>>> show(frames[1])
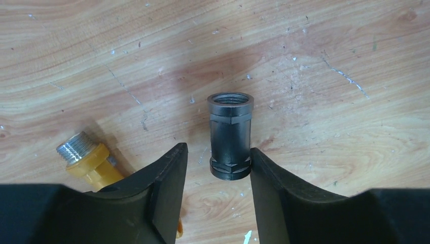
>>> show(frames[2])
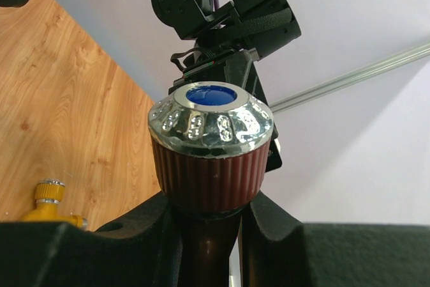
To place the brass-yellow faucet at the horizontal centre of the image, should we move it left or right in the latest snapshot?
right
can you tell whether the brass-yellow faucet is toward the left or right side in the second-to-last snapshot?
left
